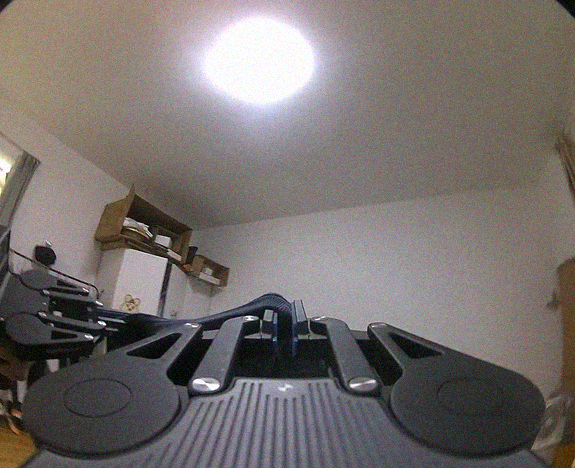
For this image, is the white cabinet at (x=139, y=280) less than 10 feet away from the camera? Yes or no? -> Yes
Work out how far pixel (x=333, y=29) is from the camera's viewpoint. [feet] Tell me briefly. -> Around 3.3 feet.
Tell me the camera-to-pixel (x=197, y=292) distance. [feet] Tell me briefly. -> 8.7 feet from the camera.
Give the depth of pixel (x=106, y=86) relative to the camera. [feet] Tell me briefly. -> It's 4.2 feet away.
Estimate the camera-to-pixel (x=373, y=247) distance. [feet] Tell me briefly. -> Roughly 7.2 feet from the viewpoint.
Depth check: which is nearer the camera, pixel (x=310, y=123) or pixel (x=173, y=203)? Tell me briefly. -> Pixel (x=310, y=123), by the look of it.
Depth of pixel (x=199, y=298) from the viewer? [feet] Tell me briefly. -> Approximately 8.8 feet.
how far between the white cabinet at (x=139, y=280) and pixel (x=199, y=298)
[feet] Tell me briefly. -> I'd say 2.9 feet.
